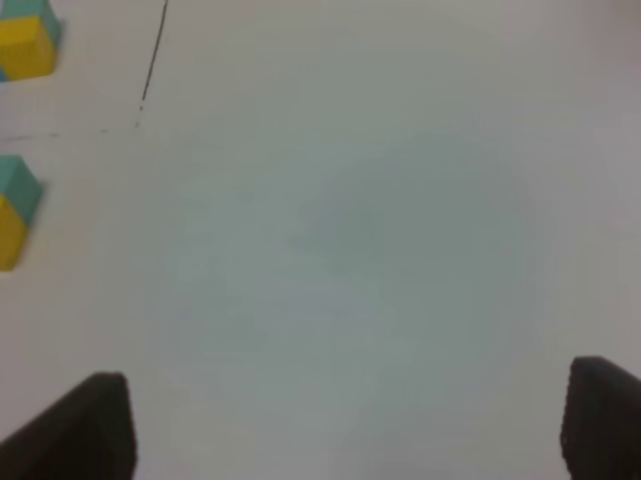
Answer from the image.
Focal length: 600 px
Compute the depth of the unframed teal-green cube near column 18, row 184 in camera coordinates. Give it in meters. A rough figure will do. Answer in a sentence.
From the viewpoint of this photo, the unframed teal-green cube near column 18, row 184 is 0.46 m away.
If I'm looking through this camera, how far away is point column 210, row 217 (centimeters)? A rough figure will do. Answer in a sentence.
Relative to the camera, point column 210, row 217 sits at a depth of 45 cm.
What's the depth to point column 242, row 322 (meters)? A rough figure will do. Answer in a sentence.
Along the camera's viewing axis, point column 242, row 322 is 0.40 m out.
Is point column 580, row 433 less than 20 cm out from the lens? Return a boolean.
true
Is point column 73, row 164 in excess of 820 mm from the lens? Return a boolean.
false
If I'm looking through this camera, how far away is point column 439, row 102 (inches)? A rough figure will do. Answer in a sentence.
Point column 439, row 102 appears at a camera distance of 20 in.
